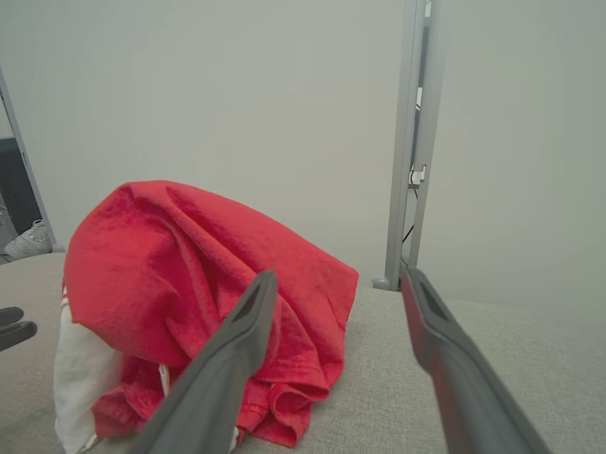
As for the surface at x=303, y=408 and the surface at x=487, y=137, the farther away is the surface at x=487, y=137.
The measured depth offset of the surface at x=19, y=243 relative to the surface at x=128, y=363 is 108.8 cm.
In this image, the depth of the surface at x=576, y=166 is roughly 50.5 cm.
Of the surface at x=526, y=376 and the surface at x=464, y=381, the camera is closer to the surface at x=464, y=381.
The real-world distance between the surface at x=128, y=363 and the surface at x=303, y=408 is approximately 12.4 cm.
